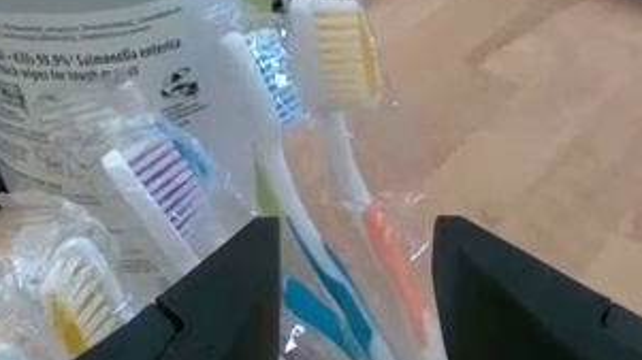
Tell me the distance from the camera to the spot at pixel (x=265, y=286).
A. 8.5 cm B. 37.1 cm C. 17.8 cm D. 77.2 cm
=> A.
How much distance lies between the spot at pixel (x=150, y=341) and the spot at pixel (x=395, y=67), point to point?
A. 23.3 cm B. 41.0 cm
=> B.
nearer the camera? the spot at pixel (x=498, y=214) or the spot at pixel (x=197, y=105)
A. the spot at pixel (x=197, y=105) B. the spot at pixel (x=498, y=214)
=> A.
